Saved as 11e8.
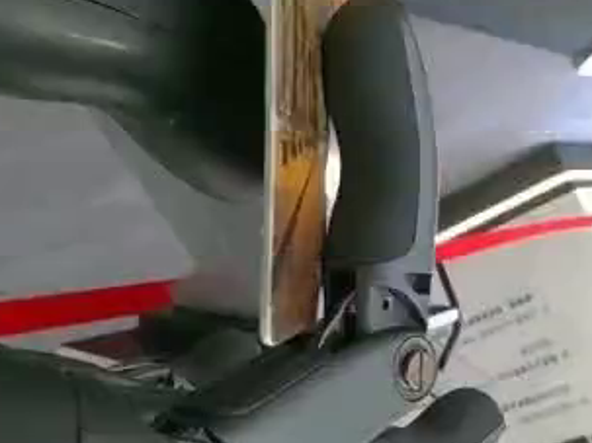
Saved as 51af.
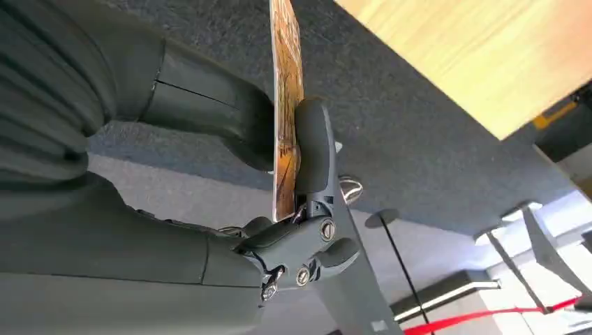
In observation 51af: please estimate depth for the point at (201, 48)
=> Estimated at 1.01 m.
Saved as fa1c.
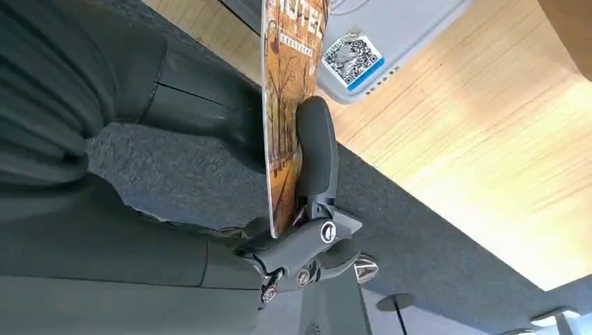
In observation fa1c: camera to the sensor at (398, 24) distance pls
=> It's roughly 0.14 m from the lens.
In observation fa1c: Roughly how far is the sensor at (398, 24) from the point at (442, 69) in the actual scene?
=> About 0.07 m.
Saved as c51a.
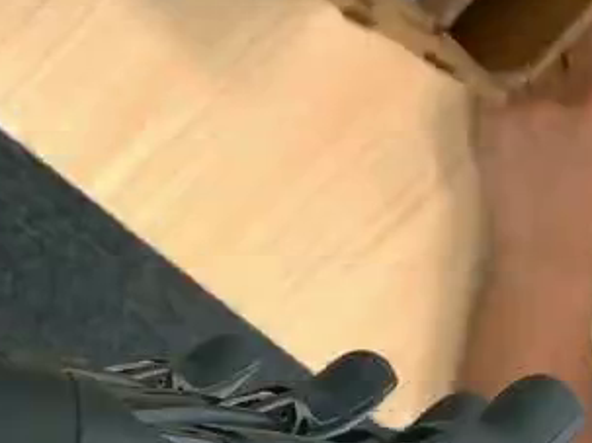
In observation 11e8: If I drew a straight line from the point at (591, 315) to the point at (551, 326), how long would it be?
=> Around 0.26 m.
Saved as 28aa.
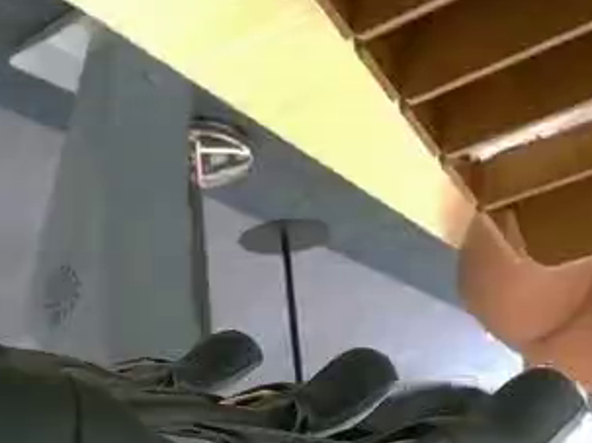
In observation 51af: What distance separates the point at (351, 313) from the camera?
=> I'd estimate 1.00 m.
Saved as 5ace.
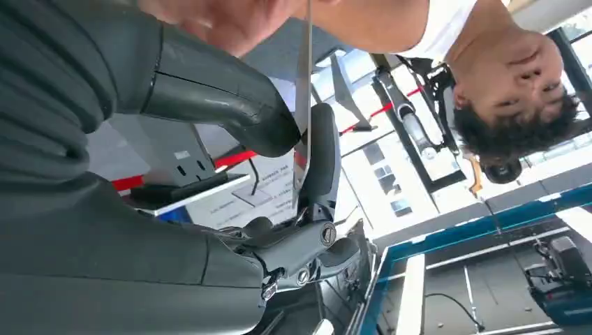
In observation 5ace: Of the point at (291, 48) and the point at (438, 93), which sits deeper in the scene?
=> The point at (291, 48) is further away.
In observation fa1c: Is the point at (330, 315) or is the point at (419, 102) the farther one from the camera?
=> The point at (330, 315) is the more distant one.
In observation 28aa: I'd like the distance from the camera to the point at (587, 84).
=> Looks like 0.24 m.
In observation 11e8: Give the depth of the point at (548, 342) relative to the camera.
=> Roughly 5.43 m.
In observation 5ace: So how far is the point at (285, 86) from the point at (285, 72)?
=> Somewhere around 0.47 m.
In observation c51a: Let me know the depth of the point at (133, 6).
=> 0.35 m from the camera.
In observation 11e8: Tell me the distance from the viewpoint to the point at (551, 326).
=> 5.43 m.
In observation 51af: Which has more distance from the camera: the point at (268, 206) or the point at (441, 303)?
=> The point at (441, 303).
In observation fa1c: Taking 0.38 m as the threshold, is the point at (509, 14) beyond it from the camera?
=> No.
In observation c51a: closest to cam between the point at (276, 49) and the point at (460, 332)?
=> The nearer one is the point at (276, 49).
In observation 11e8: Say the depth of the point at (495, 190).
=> Looks like 5.63 m.
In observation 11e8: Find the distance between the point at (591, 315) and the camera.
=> 5.31 m.
